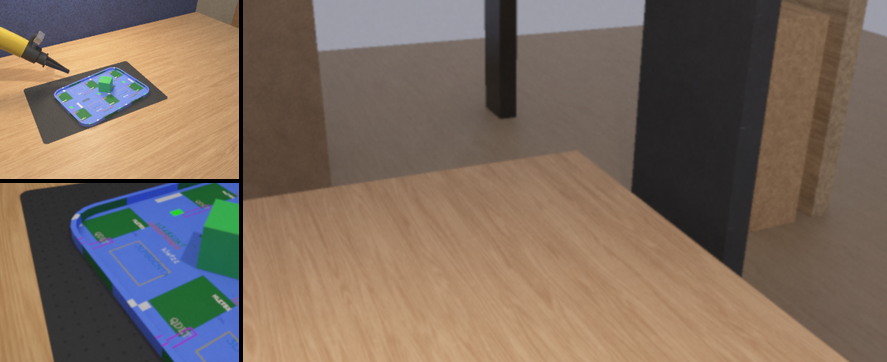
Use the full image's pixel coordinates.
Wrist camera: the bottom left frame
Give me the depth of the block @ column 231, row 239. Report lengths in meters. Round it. about 0.23 meters
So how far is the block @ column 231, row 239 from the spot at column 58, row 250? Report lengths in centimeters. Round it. about 15 centimeters
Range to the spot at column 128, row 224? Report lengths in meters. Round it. about 0.32 meters
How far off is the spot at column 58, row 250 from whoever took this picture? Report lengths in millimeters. about 294 millimeters
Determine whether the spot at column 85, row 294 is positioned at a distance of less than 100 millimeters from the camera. no
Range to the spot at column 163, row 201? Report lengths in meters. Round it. about 0.35 meters
